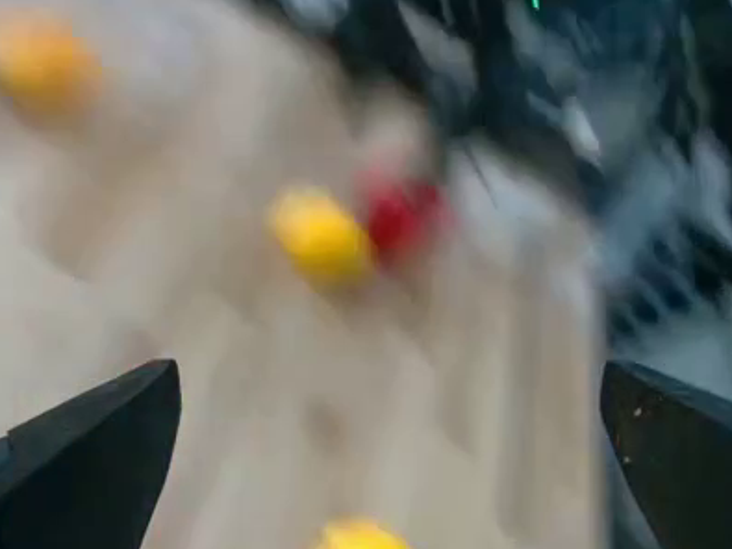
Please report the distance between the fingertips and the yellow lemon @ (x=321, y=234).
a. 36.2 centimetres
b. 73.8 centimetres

a

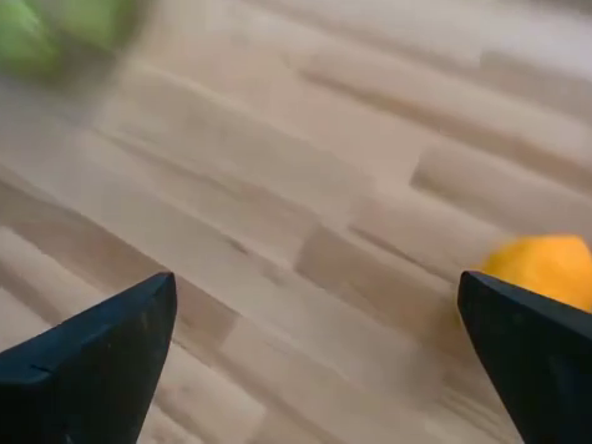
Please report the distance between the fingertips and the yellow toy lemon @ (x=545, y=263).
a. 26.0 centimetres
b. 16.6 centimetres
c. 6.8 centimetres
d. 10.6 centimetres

b

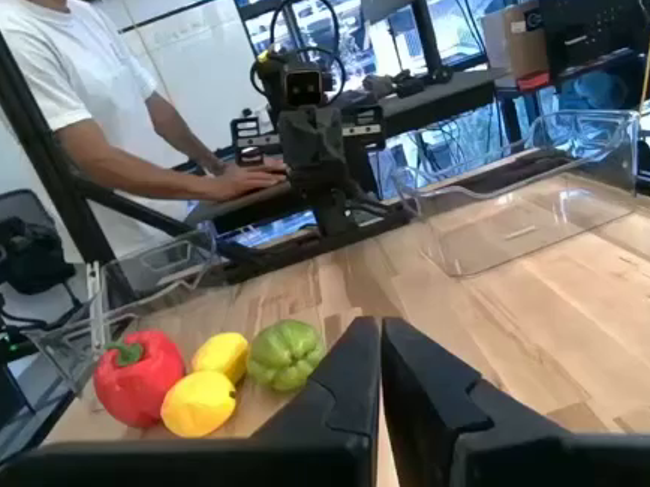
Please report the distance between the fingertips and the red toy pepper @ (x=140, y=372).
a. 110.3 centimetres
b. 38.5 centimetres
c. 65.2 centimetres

b

